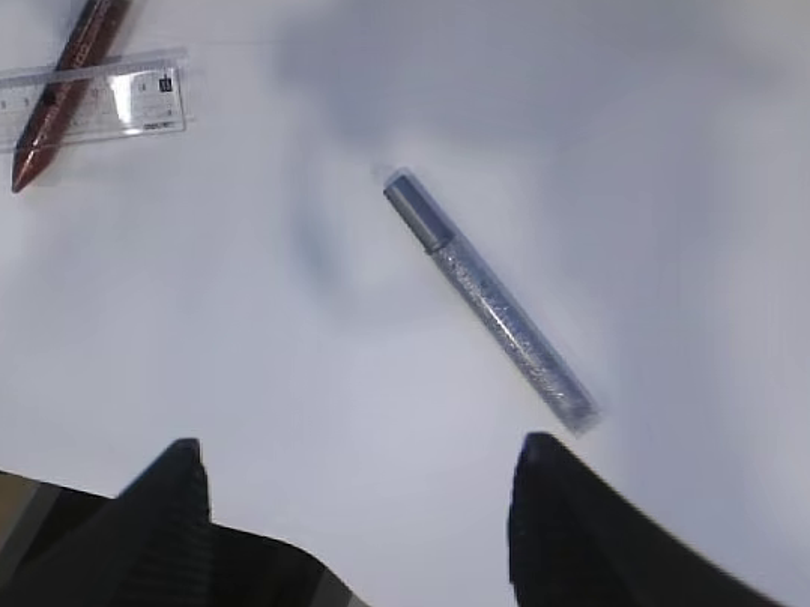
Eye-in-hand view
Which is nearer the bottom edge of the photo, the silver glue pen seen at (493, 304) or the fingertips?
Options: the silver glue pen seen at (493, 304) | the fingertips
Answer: the fingertips
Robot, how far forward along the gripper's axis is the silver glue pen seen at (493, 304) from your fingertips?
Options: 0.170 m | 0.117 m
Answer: 0.170 m
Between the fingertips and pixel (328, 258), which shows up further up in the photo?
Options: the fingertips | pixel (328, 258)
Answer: pixel (328, 258)
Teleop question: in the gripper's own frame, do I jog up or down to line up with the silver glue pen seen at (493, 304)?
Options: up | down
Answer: down
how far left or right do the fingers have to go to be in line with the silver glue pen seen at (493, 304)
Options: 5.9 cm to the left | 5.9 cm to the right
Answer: 5.9 cm to the right
